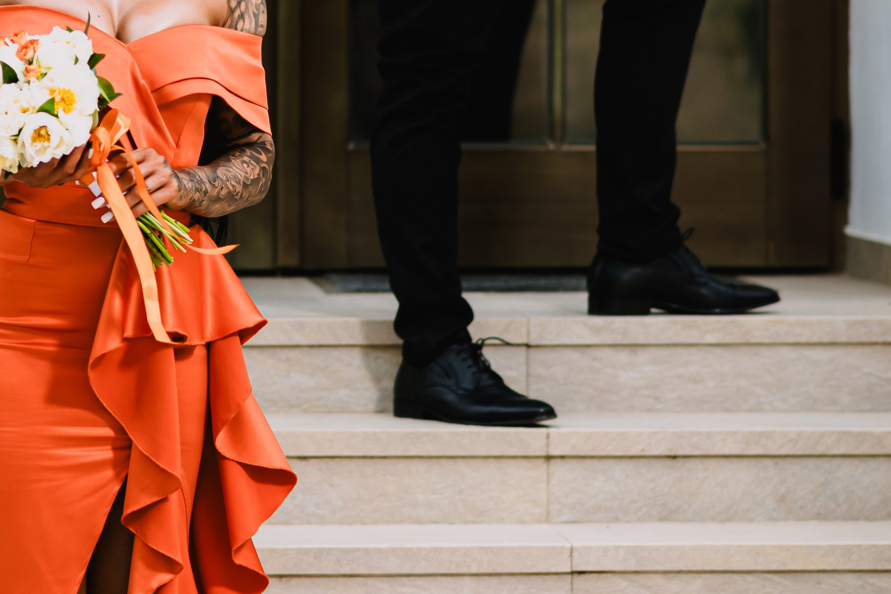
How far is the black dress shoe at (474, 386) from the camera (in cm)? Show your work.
Edge pixels: (393, 397), (555, 410)
Real size parallel to the image plane ≈ 25.2 cm
Apparent size = √((555 − 393)² + (410 − 397)²) = 163 px
Focal length ≈ 4720 px
Distance = focal length × real size ÷ apparent size = 4720 × 25.2 ÷ 163 = 729.7 cm
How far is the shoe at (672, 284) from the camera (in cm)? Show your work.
Edge pixels: (587, 294), (778, 294)
Real size parallel to the image plane ≈ 30.8 cm
Apparent size = 778 − 587 = 191 px
Distance = focal length × real size ÷ apparent size = 4720 × 30.8 ÷ 191 = 761.1 cm
